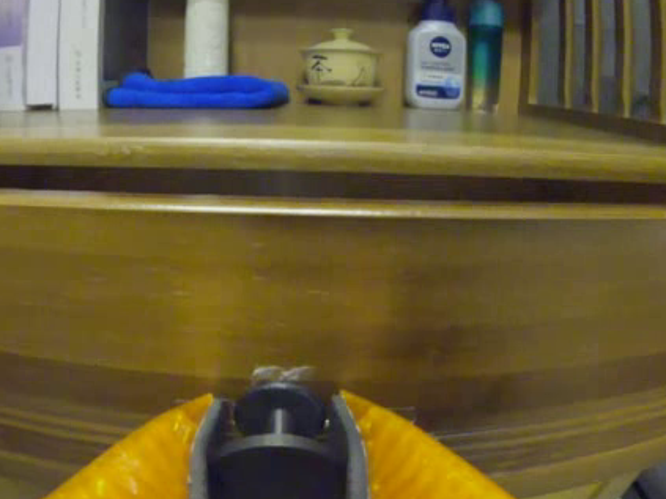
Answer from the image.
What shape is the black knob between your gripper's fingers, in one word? Round
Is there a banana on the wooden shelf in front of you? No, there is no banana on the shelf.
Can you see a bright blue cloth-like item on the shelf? Yes, a bright blue cloth-like item is lying on the shelf.
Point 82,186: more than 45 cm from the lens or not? Nope
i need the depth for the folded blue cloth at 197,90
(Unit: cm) 38.5
